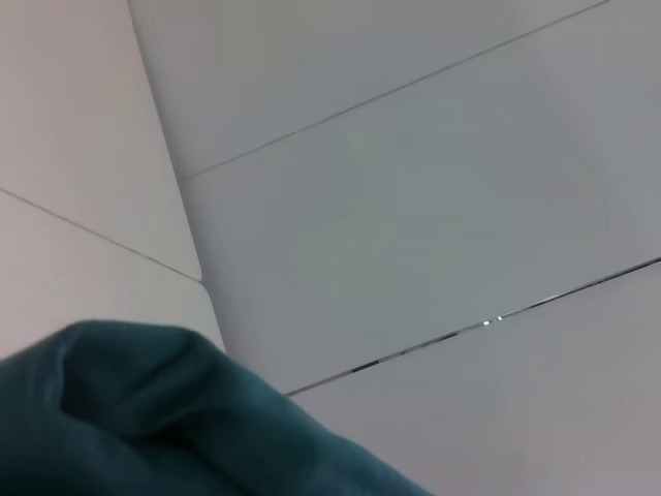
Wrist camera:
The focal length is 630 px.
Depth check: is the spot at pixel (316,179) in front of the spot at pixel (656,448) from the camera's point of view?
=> no
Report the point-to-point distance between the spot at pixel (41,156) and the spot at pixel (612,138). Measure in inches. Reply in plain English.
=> 29.1 inches
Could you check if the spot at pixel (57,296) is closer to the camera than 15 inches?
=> no
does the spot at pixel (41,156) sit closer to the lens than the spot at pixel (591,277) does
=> yes
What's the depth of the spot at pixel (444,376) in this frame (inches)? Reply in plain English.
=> That's 34.7 inches.
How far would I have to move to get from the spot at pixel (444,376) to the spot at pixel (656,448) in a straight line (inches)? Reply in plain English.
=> ~10.8 inches
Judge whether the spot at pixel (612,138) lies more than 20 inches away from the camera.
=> yes
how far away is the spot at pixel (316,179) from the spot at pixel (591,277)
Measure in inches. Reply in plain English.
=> approx 16.5 inches
